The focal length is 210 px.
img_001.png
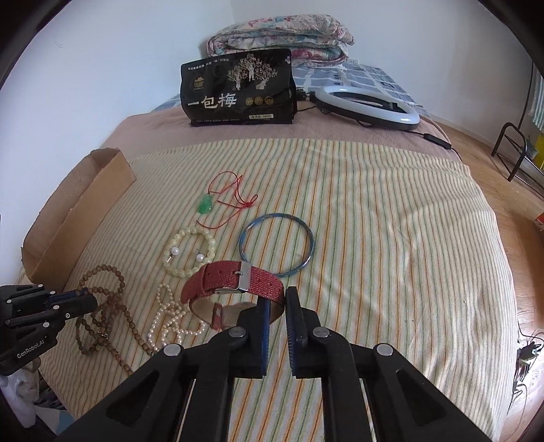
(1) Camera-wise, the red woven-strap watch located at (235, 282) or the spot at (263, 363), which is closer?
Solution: spot at (263, 363)
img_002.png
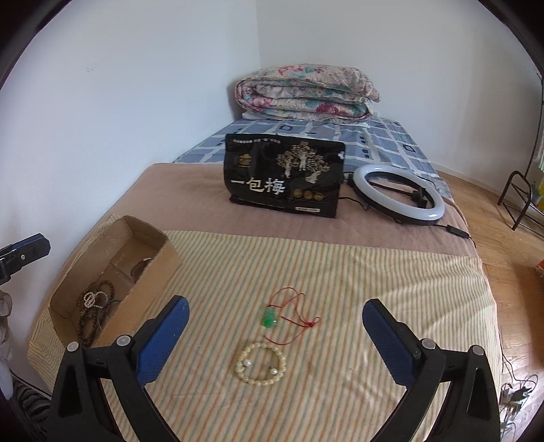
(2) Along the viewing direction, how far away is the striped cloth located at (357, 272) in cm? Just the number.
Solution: 30.4
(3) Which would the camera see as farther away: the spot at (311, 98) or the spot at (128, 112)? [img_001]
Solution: spot at (128, 112)
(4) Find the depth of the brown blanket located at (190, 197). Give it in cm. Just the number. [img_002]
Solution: 48.1
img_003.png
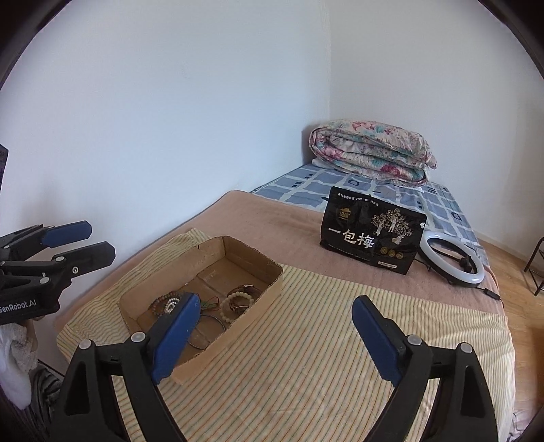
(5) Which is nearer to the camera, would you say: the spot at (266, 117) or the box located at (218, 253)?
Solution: box located at (218, 253)
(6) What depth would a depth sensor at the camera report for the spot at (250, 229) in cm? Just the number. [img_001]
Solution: 21.1
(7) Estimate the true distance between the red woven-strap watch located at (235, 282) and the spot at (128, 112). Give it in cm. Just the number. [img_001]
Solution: 82.6
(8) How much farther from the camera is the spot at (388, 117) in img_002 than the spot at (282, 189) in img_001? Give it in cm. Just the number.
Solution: 91.7
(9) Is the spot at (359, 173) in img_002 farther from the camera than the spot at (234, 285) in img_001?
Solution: yes
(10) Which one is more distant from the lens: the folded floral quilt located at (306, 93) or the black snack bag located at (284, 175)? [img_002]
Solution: folded floral quilt
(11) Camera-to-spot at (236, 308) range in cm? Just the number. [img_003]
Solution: 32.6
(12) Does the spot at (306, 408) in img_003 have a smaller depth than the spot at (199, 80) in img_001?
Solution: yes
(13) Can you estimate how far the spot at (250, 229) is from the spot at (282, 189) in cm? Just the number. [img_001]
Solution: 6.4
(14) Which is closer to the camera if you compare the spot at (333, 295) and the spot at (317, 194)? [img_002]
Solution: spot at (333, 295)
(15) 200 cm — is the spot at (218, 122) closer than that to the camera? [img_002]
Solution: yes
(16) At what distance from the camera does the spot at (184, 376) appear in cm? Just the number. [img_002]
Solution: 20.5
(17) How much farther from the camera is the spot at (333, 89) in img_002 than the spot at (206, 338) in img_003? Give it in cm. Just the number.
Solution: 51.6
